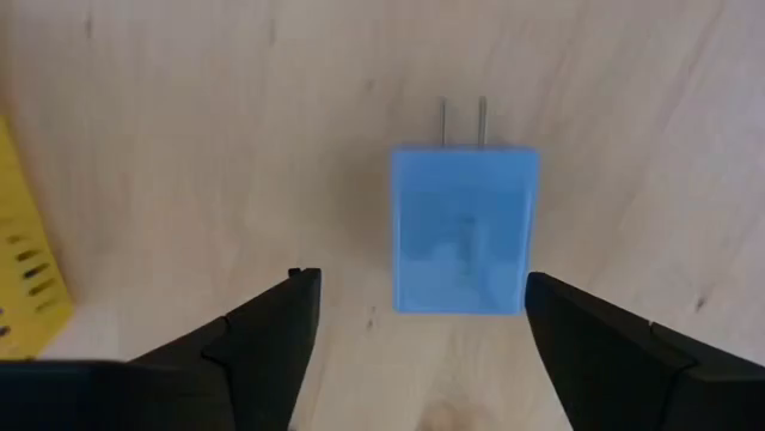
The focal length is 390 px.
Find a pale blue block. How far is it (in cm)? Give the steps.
Location: (463, 193)
Edge pixels: (466, 147), (466, 313)
Apparent size = 313 − 147 = 166 px
Physical size ≈ 5.5 cm
Distance = focal length × physical size ÷ apparent size = 390 × 5.5 ÷ 166 = 12.9 cm
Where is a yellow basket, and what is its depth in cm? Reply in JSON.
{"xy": [36, 304], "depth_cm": 14.4}
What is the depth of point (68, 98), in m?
0.141
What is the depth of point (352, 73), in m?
0.137
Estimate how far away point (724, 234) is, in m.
0.150
